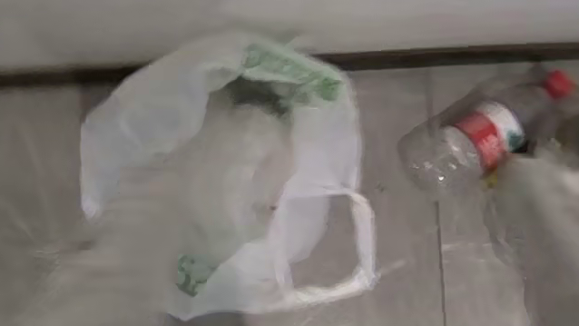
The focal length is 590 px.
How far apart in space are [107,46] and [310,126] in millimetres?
219

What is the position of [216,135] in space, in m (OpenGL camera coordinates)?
(-0.065, 0.023, -0.519)

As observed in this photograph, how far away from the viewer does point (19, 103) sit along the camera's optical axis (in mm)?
650

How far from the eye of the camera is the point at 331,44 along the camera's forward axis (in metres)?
0.627

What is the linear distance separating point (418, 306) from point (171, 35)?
0.421 metres

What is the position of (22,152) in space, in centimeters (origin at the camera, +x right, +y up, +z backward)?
(-29.4, 1.1, -64.7)

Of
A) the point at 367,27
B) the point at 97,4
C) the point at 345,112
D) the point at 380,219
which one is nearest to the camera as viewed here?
the point at 97,4

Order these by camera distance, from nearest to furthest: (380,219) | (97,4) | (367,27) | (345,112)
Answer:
(97,4)
(345,112)
(367,27)
(380,219)

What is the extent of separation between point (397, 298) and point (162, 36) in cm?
40.0

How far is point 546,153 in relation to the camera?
0.656 m

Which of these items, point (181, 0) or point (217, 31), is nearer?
point (181, 0)

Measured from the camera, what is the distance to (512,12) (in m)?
0.563

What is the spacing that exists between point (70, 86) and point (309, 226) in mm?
320

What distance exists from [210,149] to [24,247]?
27.4 cm

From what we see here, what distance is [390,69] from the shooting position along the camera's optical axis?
71.2 centimetres

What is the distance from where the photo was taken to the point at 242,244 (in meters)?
0.482

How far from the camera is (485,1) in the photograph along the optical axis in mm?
522

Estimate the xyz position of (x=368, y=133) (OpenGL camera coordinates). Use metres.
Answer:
(0.094, 0.035, -0.704)

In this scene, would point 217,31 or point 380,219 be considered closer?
point 217,31

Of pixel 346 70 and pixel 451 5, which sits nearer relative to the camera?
pixel 451 5

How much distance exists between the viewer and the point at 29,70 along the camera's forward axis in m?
0.624

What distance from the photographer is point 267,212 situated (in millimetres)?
494

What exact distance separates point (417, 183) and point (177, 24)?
347 millimetres
